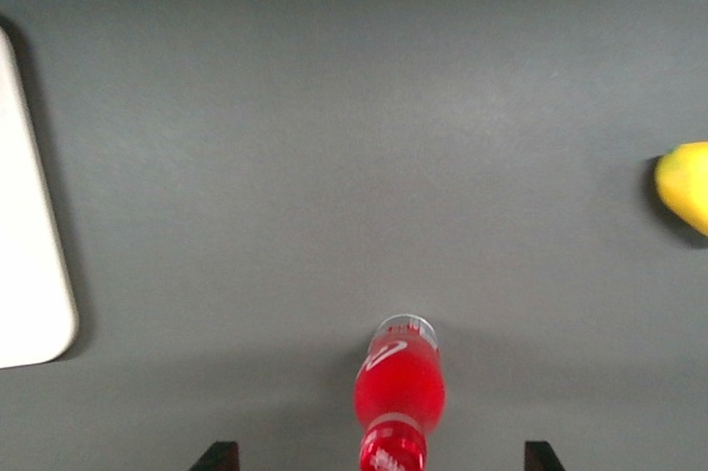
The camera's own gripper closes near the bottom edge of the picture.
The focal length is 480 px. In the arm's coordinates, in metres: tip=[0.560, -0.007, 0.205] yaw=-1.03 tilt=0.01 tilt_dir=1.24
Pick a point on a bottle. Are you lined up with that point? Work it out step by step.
Bottle: pixel (399, 391)
Going straight down, the gripper lands at: (389, 372)
Offset right in the picture ≈ 0.004 m
Offset up in the picture ≈ -0.006 m
Picture right, in the arm's axes = (cos(yaw), sin(yaw)) = (cos(-1.03), sin(-1.03)) = (0.515, -0.857)
Picture up, in the arm's axes = (-sin(yaw), cos(yaw)) = (0.857, 0.515)
Move = offset right * picture right + offset up * picture up = 0.004 * (0.515, -0.857) + (-0.006) * (0.857, 0.515) = (-0.003, -0.007) m
Target = tip + move = (0.560, -0.007) + (-0.003, -0.007) = (0.557, -0.014) m
Distance to move = sqrt((-0.003)^2 + (-0.007)^2) = 0.008 m
Lined up (within 0.02 m)? 0.008 < 0.02, so yes
